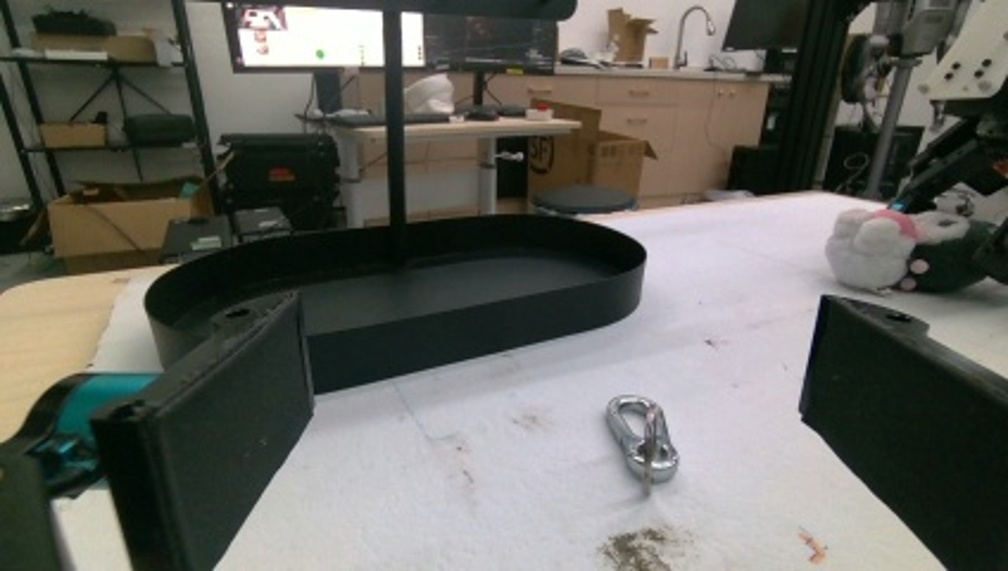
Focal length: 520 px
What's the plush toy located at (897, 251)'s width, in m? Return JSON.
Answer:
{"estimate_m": 0.052}
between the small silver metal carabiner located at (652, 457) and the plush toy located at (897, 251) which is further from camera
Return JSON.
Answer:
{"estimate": "plush toy"}
